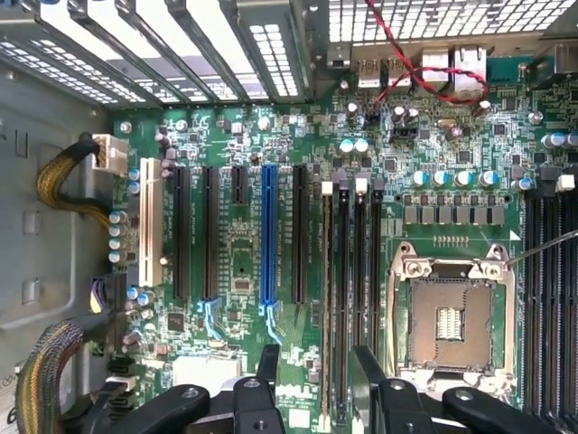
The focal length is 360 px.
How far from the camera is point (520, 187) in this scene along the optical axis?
21.2cm

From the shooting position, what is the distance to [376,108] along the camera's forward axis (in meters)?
0.207

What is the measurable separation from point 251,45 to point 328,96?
0.087 m

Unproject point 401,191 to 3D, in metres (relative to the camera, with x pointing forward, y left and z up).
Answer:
(0.229, -0.073, 0.019)

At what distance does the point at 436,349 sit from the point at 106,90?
26.4 centimetres

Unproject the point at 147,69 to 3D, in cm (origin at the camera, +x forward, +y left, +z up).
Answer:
(18.8, 7.5, 8.1)

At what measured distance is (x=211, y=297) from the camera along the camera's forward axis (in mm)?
237

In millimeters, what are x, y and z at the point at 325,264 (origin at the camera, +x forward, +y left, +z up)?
(233, -24, -28)

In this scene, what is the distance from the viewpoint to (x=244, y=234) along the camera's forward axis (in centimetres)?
24.3

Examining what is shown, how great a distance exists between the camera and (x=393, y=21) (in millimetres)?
177

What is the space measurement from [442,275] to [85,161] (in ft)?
0.805

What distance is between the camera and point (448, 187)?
225mm

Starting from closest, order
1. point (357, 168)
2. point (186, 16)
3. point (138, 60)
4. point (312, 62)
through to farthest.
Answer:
point (186, 16)
point (138, 60)
point (312, 62)
point (357, 168)

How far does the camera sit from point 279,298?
0.240 m

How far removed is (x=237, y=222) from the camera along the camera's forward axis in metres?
0.244

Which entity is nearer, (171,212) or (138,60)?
(138,60)

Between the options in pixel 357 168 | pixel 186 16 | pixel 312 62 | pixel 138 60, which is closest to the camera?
pixel 186 16

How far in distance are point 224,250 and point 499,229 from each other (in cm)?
17.9

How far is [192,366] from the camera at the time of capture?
24.0 centimetres

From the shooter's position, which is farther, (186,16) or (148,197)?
(148,197)

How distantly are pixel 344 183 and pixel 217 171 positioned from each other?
0.087 meters

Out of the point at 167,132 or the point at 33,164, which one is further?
the point at 167,132

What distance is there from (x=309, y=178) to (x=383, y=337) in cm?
11.5
